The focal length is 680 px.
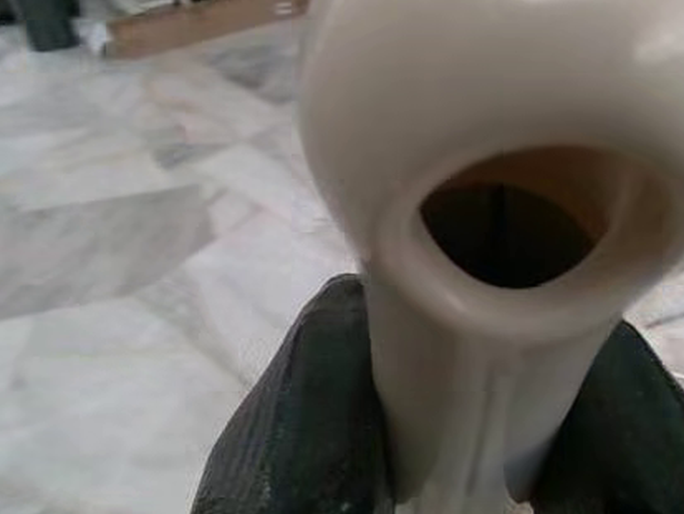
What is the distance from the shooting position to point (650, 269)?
0.208ft

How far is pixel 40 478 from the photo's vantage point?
92.5 centimetres

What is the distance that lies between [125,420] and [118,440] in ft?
0.101

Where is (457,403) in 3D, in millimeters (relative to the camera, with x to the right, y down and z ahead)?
(11, 13, 62)

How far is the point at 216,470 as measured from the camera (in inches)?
2.51

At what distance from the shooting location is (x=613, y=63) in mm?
58

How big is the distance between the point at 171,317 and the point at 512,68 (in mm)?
1086

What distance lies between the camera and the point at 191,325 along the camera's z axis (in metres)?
1.086

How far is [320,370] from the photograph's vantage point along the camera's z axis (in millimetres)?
67

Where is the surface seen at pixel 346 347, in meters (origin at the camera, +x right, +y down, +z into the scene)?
(0.001, 0.009, 0.070)

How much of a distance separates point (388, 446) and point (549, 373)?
0.020 meters

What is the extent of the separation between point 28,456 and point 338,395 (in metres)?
1.009

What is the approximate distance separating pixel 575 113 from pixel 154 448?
958mm

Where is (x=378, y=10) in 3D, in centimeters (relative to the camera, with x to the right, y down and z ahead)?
(0.3, -2.3, 6.2)

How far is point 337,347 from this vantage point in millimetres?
70

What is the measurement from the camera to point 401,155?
0.067 m

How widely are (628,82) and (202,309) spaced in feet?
3.563

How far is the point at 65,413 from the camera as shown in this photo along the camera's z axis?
987 millimetres
